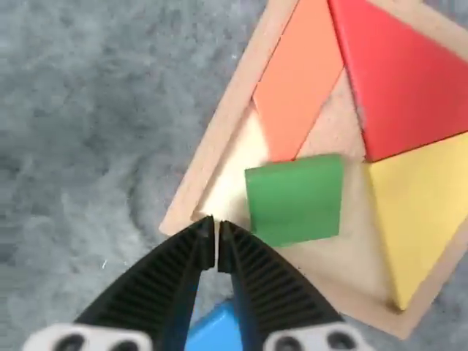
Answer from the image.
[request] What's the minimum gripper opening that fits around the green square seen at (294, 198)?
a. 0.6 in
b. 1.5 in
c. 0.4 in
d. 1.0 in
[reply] b
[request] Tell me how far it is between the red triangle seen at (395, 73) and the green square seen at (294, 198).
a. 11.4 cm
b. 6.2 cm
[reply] b
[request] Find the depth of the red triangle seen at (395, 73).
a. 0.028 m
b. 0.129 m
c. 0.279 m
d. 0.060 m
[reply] b
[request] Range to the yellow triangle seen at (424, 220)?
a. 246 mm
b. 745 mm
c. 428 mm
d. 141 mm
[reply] d
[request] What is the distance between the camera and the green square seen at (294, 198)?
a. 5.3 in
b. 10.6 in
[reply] a
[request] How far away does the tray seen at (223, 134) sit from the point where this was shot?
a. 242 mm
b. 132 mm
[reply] b
